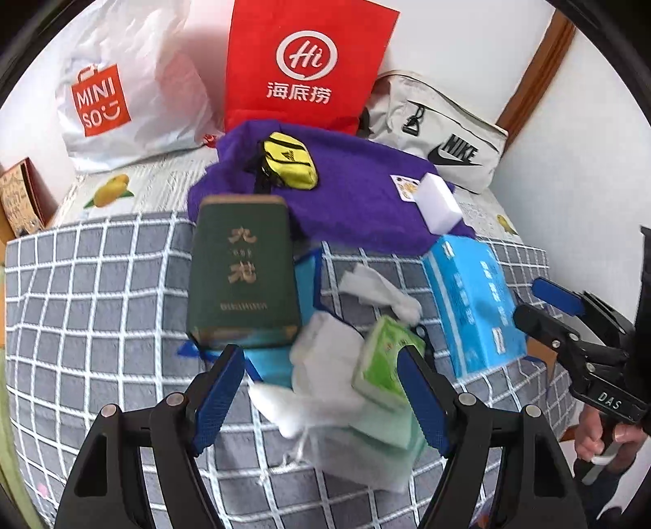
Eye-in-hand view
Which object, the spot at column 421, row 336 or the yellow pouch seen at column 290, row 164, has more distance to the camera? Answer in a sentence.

Comparing the yellow pouch seen at column 290, row 164 and the spot at column 421, row 336, the more distant object is the yellow pouch seen at column 290, row 164.

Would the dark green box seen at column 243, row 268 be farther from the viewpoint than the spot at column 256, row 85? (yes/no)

no

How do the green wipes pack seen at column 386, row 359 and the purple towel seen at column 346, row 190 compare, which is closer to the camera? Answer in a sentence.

Of the purple towel seen at column 346, row 190 and the green wipes pack seen at column 386, row 359, the one nearer the lens is the green wipes pack.

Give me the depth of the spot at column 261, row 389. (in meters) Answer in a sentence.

The range from the camera to the spot at column 261, row 389 is 0.162 m.

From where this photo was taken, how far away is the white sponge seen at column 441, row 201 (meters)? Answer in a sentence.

The white sponge seen at column 441, row 201 lies at roughly 0.313 m from the camera.

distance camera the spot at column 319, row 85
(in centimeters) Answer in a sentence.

The camera sees the spot at column 319, row 85 at a depth of 31.3 cm.

